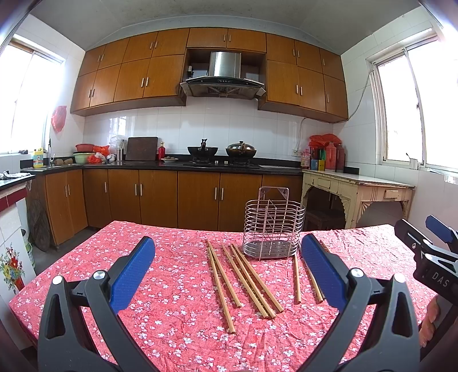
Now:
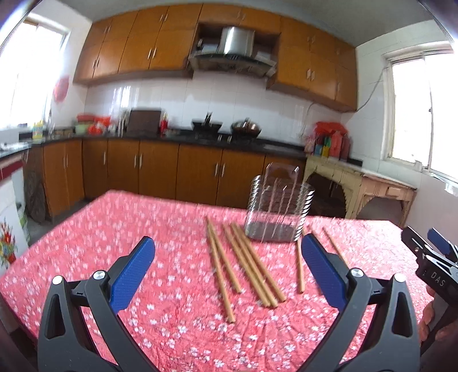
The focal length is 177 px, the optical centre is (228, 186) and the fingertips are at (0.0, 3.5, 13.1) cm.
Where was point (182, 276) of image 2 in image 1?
[186, 295]
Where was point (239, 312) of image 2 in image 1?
[239, 323]
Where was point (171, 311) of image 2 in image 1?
[177, 326]
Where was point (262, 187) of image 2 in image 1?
[257, 208]
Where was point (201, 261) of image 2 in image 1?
[203, 281]
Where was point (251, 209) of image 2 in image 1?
[248, 229]
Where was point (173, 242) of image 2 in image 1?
[176, 265]
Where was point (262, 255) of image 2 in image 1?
[260, 271]
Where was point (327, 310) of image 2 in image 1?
[325, 317]
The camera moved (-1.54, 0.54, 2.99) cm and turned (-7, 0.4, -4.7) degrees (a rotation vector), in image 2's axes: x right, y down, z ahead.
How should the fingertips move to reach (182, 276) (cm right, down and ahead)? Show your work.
Same point in image 1: (186, 295)
Lens distortion: too large to triangulate
Depth by eye ≈ 25.2 cm
Right of the camera ≈ -7.5 cm
Down from the camera ≈ 14.6 cm
From the fingertips = (right, down, depth) - fingertips = (-7.5, 14.6, 25.2) - (0.0, 3.5, 13.1) = (-7.5, 11.1, 12.1) cm
Between the fingers? no
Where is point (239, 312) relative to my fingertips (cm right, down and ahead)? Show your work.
Same point in image 1: (239, 323)
Lens distortion: too large to triangulate
Depth by eye ≈ 19.9 cm
Right of the camera ≈ 1.6 cm
Down from the camera ≈ 17.4 cm
From the fingertips = (right, down, depth) - fingertips = (1.6, 17.4, 19.9) - (0.0, 3.5, 13.1) = (1.6, 13.9, 6.8) cm
Between the fingers? no
